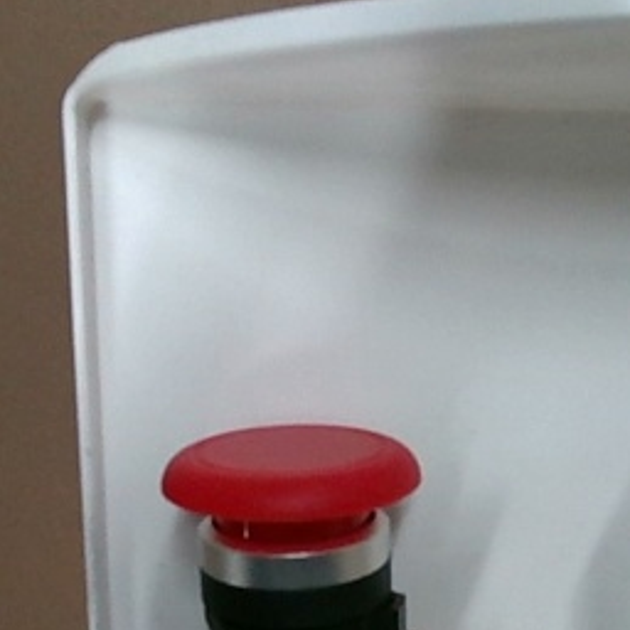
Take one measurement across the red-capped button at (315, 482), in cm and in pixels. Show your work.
Actual size ~ 3.8 cm
Opposite edges: (163, 475), (414, 487)
Size in the image = sqrt((414 - 163)**2 + (487 - 475)**2) = 251 px
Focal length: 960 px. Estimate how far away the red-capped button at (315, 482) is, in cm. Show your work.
Distance = focal length * actual size / size in the image = 960 * 3.8 / 251 = 14.5 cm
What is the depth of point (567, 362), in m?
0.168
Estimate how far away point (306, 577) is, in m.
0.139
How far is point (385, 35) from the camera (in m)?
0.111
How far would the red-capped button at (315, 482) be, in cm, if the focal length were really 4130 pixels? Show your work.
Distance = focal length * actual size / size in the image = 4130 * 3.8 / 251 = 62.5 cm
